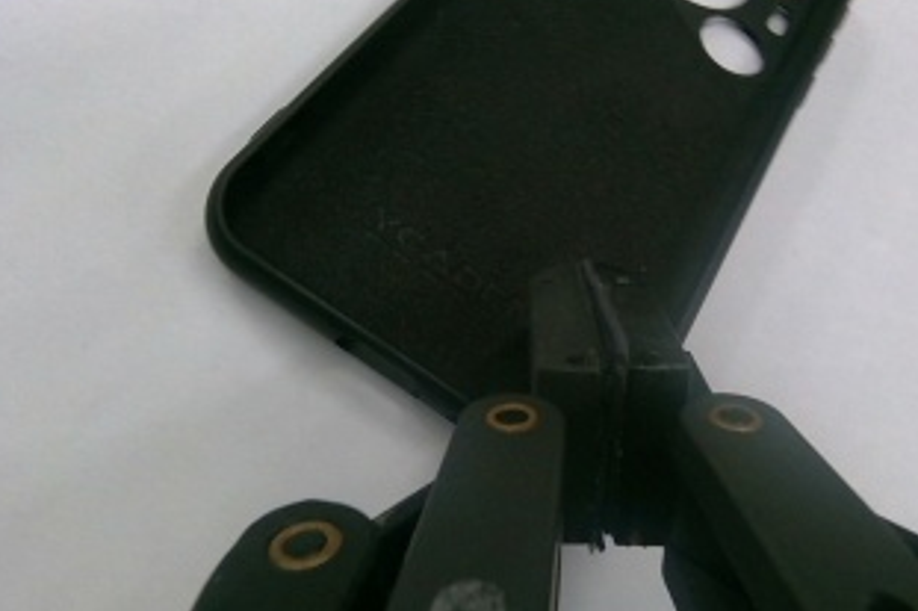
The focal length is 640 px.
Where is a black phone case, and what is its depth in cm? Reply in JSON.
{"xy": [523, 137], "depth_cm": 11.8}
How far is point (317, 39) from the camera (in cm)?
12.5
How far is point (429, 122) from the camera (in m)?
0.11
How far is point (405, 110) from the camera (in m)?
0.11
